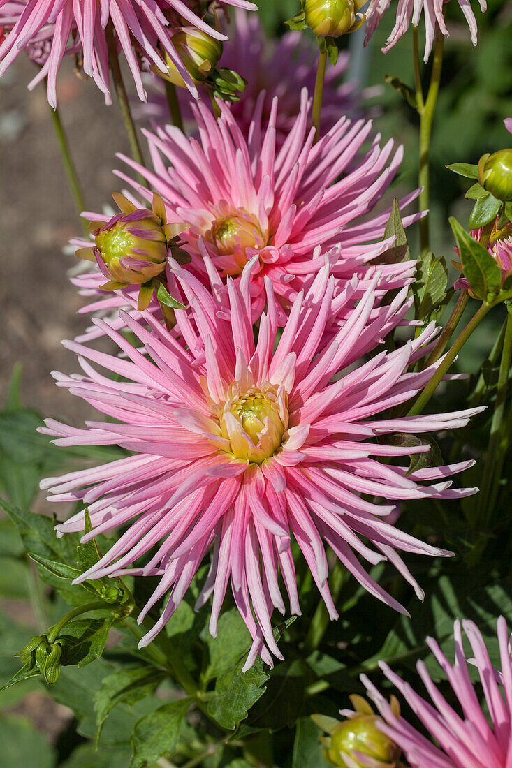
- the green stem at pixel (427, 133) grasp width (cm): 0.4
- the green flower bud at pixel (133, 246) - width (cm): 2.9
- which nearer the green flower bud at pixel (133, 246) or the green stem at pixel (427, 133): green flower bud
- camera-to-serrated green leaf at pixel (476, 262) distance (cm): 32.6
